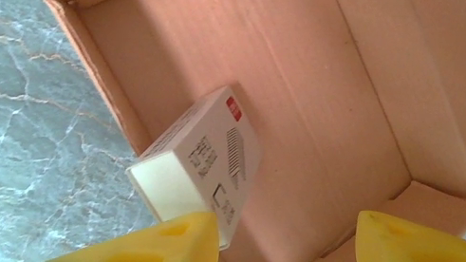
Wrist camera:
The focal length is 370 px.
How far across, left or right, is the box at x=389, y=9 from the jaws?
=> right 3.9 cm
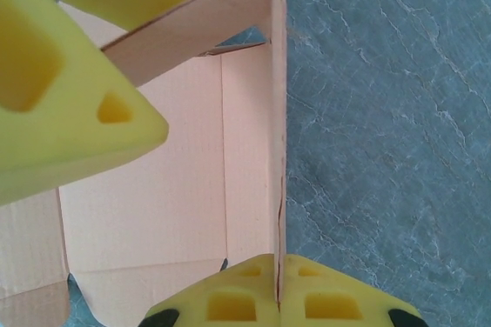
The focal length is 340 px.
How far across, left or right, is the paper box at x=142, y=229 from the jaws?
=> left 8.7 cm
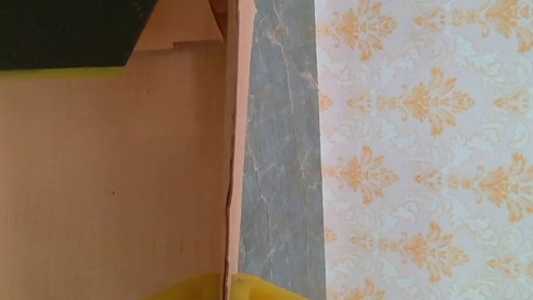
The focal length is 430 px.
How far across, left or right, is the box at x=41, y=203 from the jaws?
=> left 6.2 cm
